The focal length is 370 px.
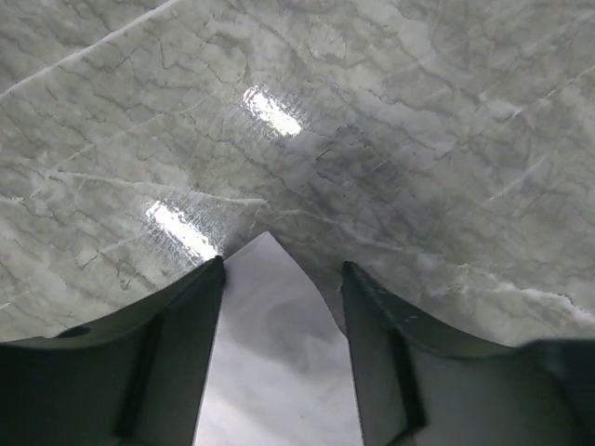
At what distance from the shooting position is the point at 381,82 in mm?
139

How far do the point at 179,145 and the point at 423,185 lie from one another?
10.0cm

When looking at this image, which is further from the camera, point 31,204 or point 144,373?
point 31,204

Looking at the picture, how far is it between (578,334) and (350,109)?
0.14 meters

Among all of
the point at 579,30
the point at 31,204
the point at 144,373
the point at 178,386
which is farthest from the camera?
the point at 31,204

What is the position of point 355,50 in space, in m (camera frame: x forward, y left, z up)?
(0.137, -0.023, 0.066)

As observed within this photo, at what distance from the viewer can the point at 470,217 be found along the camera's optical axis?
14.7 cm

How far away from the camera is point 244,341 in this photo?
0.16 m

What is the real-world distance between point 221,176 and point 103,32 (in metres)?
0.07

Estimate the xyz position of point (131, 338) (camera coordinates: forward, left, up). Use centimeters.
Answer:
(7.1, 3.2, -2.2)

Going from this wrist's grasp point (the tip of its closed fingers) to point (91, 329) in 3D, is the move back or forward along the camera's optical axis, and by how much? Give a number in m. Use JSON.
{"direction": "back", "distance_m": 0.072}

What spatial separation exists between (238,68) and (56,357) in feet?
0.40

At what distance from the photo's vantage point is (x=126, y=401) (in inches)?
2.67

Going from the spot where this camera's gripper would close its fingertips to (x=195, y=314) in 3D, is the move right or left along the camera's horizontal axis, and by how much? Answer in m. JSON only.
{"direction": "left", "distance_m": 0.025}

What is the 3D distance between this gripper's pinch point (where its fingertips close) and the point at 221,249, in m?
0.03

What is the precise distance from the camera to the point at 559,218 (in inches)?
5.72

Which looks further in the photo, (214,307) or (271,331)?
(271,331)

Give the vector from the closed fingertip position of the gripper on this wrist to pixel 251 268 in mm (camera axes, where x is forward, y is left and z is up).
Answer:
(7, 13, -1)

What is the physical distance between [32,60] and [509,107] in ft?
0.62

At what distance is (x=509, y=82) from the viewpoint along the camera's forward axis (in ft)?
0.45

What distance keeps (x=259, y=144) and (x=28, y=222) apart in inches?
4.27

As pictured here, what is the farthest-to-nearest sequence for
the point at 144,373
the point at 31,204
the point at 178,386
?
the point at 31,204 → the point at 178,386 → the point at 144,373

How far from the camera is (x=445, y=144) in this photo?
0.14 meters

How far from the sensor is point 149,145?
5.85 inches

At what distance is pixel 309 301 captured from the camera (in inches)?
6.22

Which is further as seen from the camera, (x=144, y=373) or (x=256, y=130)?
(x=256, y=130)

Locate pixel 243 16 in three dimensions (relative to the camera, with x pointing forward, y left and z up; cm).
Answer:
(13.7, 2.0, 7.9)
